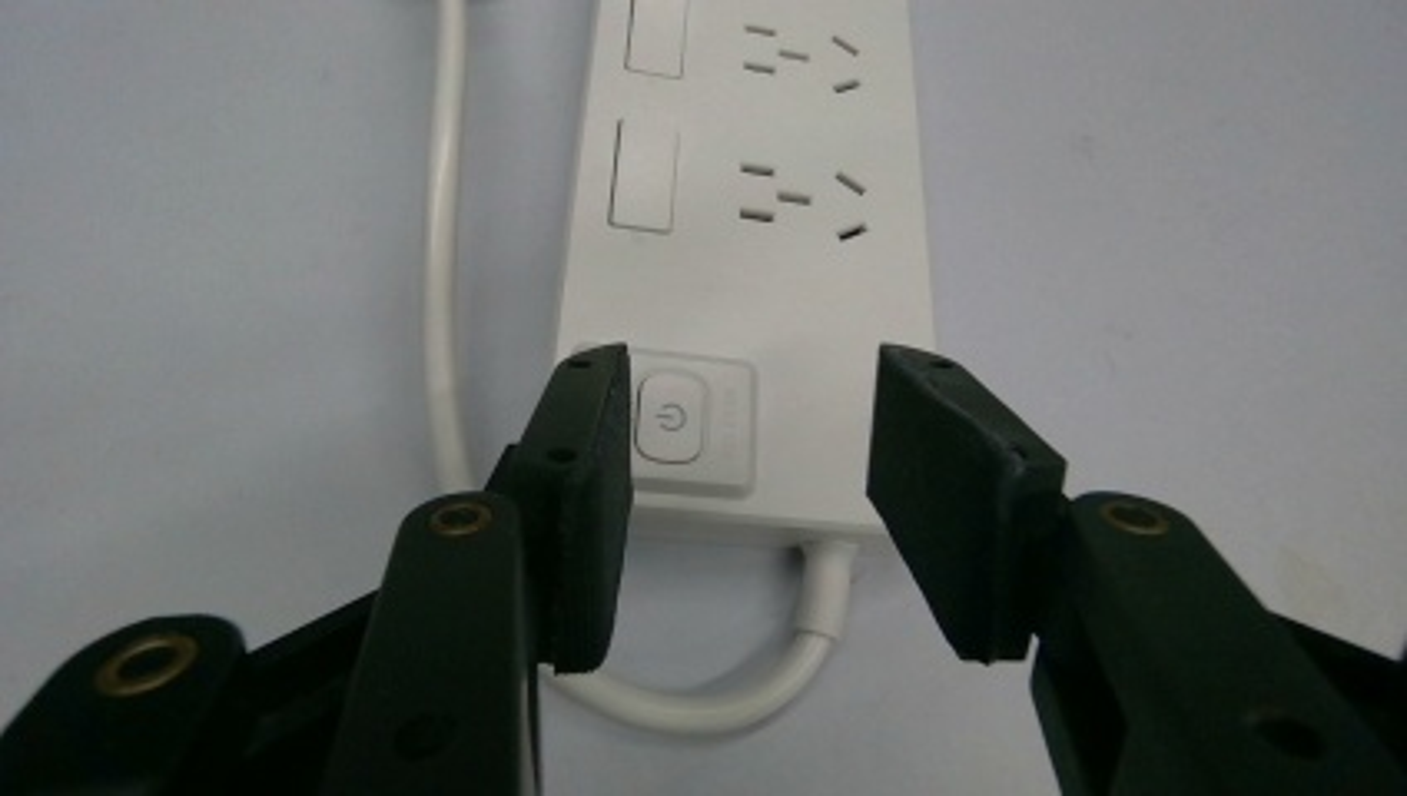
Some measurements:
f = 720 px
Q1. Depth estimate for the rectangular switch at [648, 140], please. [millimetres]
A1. 168

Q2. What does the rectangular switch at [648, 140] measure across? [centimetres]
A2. 1.4

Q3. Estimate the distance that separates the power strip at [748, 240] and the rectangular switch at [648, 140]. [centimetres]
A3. 3.4

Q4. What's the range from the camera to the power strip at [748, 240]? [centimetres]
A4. 16.4

